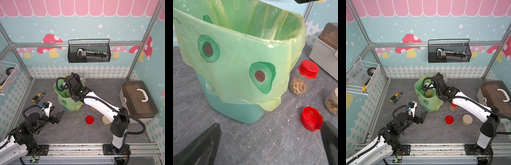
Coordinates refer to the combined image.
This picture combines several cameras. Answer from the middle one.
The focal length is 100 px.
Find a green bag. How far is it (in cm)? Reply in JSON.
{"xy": [233, 32], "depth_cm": 11.3}
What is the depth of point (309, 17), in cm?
80.5
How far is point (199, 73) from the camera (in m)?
0.187
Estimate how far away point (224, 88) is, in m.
0.162
